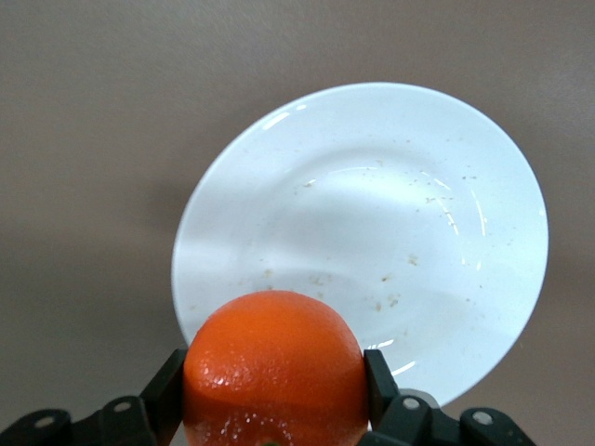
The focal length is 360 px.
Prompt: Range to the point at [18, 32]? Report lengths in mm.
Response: 186 mm

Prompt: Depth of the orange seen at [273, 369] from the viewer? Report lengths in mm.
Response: 117 mm

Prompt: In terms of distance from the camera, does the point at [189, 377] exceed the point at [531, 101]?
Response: no

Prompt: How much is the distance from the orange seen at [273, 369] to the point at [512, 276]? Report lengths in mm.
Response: 188 mm

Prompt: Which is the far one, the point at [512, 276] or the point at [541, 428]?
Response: the point at [541, 428]

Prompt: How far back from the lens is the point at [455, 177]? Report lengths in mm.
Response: 217 mm

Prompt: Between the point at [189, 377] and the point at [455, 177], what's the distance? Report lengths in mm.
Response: 181 mm

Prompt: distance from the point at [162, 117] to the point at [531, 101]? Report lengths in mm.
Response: 226 mm

